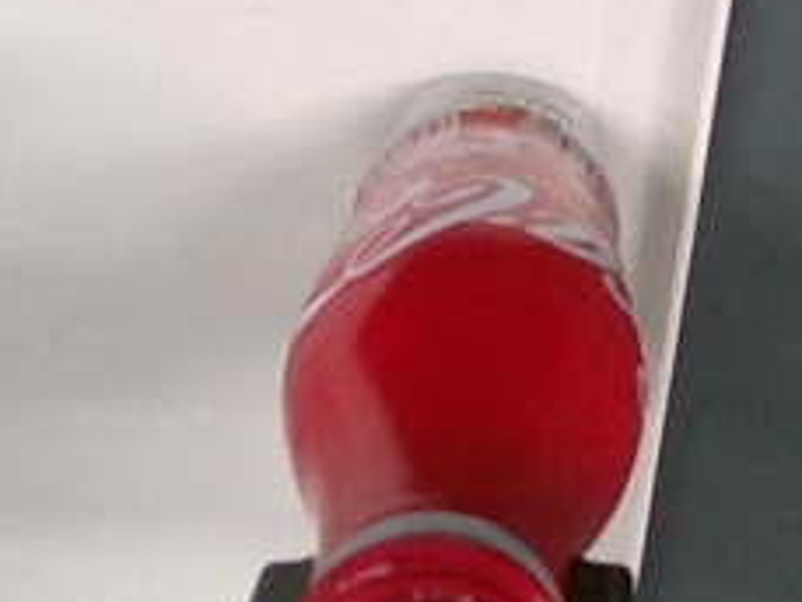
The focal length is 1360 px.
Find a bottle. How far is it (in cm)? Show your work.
Location: (464, 400)
Edge pixels: (295, 475), (620, 489)
Size in pixels = sqrt((620 - 295)^2 + (489 - 475)^2) = 325 px
Actual size: about 4.0 cm
Depth = focal length * actual size / size in pixels = 1360 * 4.0 / 325 = 16.7 cm
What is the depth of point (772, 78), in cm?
30.1
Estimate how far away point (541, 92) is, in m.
0.295
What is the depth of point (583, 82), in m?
0.297
